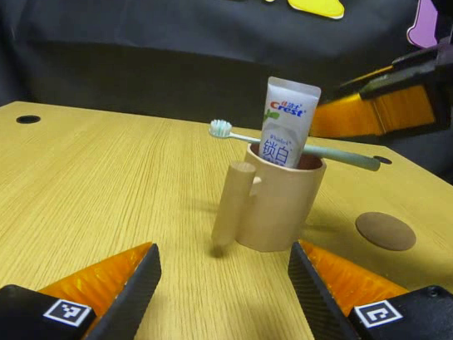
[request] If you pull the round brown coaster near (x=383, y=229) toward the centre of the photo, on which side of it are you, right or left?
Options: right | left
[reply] left
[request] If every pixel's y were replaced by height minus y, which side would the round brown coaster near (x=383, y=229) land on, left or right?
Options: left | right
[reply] right
